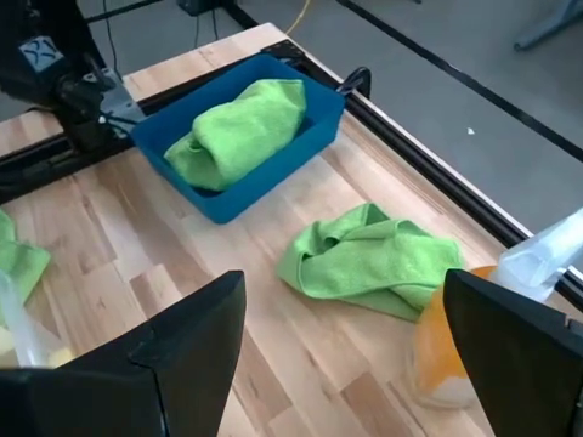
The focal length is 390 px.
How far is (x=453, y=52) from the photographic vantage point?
7.249 feet

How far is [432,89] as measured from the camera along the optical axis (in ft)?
6.68

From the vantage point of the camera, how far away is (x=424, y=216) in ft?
1.72

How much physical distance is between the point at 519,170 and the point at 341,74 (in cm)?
103.6

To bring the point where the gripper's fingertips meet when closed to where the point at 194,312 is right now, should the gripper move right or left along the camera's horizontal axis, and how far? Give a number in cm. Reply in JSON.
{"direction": "left", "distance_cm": 3.6}

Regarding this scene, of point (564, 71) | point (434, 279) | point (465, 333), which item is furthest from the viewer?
point (564, 71)

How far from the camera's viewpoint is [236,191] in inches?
19.99

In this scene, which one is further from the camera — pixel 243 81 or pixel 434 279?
pixel 243 81

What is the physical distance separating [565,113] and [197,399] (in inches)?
91.62

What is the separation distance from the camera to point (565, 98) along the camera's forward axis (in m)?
1.93

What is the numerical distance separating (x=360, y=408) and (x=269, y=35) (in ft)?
2.27

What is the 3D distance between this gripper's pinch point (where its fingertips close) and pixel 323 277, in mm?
340

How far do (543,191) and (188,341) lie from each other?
1896 mm

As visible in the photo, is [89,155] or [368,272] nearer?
[368,272]

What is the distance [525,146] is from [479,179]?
324 mm

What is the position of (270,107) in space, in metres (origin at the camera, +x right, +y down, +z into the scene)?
(-0.028, -0.153, 0.549)

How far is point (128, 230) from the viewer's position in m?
0.55

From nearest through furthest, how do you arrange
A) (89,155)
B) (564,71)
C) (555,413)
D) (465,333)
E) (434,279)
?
(555,413) → (465,333) → (434,279) → (89,155) → (564,71)

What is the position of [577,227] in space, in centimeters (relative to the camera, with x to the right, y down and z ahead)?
(15.3, 0.5, 20.2)

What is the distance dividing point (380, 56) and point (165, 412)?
7.987ft

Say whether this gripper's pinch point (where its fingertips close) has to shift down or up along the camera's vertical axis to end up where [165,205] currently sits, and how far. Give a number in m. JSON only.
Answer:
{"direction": "up", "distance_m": 0.037}

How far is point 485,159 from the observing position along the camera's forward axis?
1737 millimetres

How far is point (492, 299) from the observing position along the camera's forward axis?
0.08m

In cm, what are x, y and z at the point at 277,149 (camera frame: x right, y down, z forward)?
(-1.8, -9.2, 53.5)

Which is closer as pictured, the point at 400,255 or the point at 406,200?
the point at 400,255

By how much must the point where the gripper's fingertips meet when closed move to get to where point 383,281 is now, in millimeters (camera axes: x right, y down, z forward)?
(85, 50, 323)

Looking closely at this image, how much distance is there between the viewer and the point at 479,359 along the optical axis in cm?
8.6
